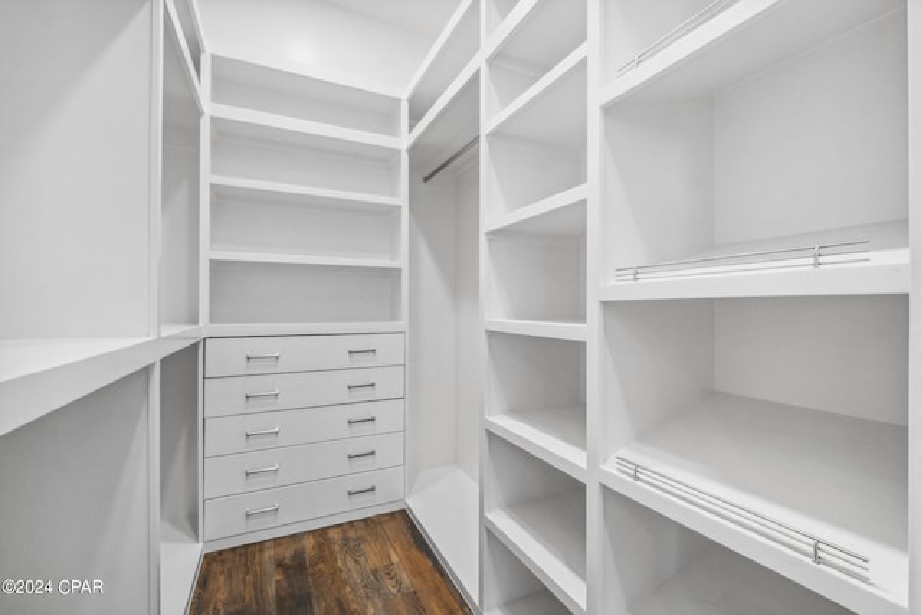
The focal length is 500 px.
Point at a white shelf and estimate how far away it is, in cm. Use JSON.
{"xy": [782, 272], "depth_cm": 86.6}
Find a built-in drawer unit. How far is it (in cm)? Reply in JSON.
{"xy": [301, 431], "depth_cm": 201.9}
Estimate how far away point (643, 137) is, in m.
1.176
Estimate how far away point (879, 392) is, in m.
1.011
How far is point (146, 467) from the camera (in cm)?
117.0
